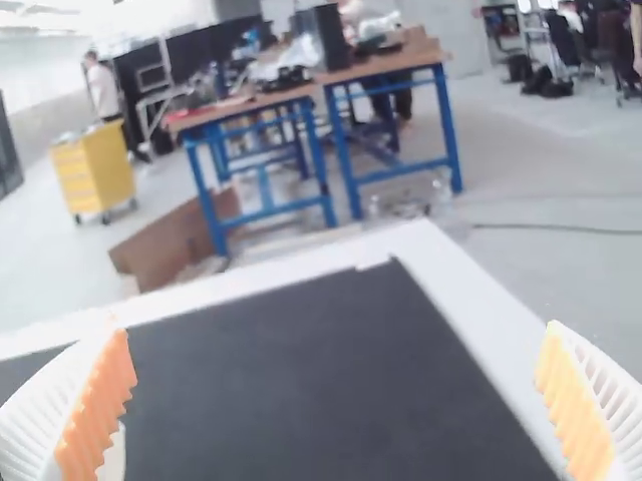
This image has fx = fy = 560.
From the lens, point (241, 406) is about 71 centimetres away.
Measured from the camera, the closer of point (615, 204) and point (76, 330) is point (76, 330).
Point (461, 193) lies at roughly 345 centimetres from the camera.
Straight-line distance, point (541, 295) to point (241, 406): 175 centimetres.
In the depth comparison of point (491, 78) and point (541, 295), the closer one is point (541, 295).
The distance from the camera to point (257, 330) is 89 centimetres.
